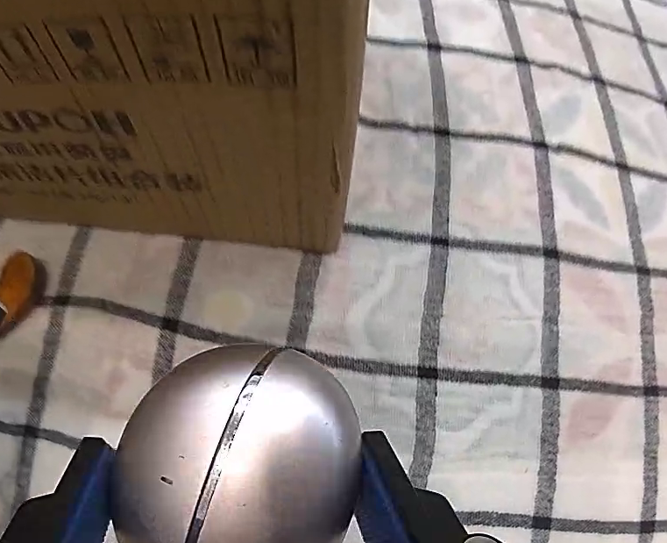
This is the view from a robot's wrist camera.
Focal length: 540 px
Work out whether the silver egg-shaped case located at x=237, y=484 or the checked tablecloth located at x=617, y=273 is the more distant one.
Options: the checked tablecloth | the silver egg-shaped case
the checked tablecloth
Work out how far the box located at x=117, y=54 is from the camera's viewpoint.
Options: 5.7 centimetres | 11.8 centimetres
11.8 centimetres
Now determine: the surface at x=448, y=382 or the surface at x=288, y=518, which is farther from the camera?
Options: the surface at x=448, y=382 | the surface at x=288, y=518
the surface at x=448, y=382
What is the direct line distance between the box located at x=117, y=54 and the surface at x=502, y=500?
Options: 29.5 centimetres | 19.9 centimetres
19.9 centimetres
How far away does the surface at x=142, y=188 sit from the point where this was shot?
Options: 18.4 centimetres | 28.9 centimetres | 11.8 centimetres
18.4 centimetres
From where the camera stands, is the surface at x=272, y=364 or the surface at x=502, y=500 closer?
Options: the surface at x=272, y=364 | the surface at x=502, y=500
the surface at x=272, y=364
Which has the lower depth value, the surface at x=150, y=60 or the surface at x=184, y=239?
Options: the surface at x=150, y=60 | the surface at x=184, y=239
the surface at x=150, y=60
